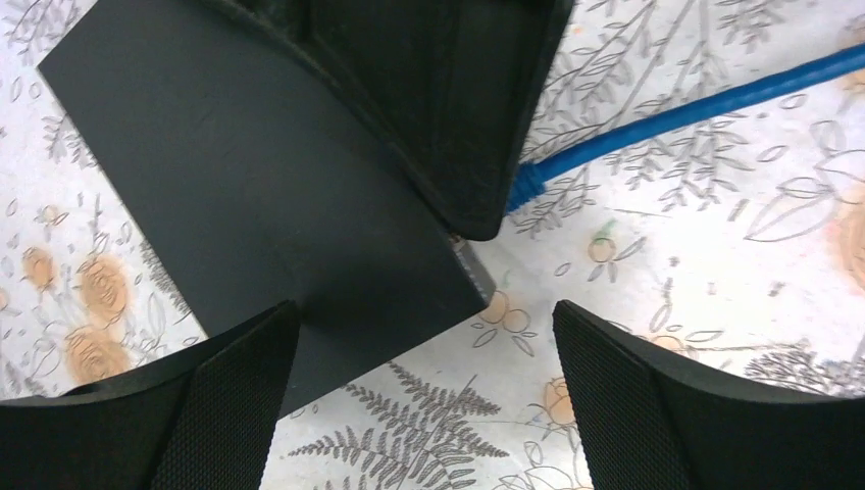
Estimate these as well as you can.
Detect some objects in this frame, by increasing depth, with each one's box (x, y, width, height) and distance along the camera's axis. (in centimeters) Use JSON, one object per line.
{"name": "black plastic part", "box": [203, 0, 370, 240], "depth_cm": 10.7}
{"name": "blue cable", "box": [507, 44, 358, 168], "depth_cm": 13.8}
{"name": "black plastic part", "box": [40, 0, 452, 414], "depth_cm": 15.0}

